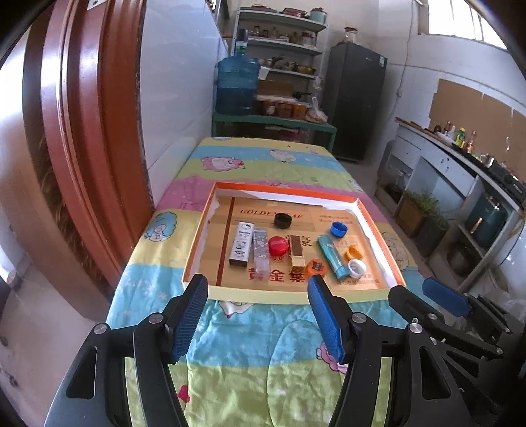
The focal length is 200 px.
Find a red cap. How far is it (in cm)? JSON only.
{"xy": [278, 245], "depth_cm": 29.0}
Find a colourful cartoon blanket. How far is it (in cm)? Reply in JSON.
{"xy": [256, 365], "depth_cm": 17.4}
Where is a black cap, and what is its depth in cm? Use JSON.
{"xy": [282, 220], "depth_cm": 34.2}
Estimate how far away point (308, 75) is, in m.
1.733
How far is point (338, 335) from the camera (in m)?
0.068
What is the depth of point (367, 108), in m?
1.832
